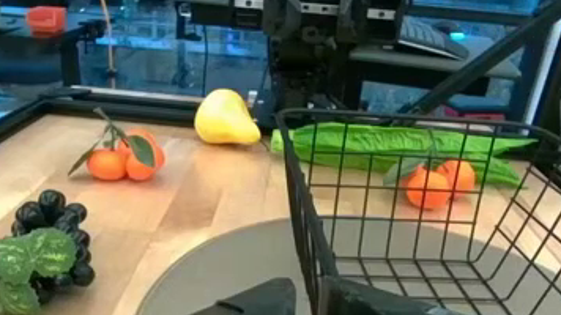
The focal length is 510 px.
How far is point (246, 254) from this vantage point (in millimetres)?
456

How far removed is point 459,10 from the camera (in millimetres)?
2990

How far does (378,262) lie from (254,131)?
309 millimetres

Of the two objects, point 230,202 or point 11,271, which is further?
point 230,202

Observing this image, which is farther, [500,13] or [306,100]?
[500,13]

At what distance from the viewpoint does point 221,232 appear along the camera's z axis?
49.6 cm

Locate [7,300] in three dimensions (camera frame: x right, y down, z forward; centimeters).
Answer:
(-18.1, 9.4, 32.0)

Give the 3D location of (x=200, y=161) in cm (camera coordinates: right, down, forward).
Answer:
(-10.5, 0.6, 66.8)

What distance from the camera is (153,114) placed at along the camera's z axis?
79.9cm

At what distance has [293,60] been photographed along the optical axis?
2.342ft

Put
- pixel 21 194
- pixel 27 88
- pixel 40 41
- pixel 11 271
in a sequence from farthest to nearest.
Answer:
pixel 27 88
pixel 40 41
pixel 21 194
pixel 11 271

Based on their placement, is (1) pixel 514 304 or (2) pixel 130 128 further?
(2) pixel 130 128

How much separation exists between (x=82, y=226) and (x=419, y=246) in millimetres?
320

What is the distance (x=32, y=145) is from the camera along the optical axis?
65.4 centimetres

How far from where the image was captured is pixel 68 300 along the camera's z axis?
0.37m

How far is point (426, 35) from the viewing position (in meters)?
1.33

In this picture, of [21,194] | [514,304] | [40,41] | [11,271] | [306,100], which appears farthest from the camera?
[40,41]

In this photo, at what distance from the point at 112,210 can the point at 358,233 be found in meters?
0.25

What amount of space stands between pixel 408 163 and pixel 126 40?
9.046 ft

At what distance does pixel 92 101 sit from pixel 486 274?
0.63 meters

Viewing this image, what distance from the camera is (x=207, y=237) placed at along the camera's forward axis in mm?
483

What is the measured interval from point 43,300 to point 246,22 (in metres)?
0.40

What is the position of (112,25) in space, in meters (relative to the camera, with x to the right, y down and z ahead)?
(-0.974, -0.756, 3.006)
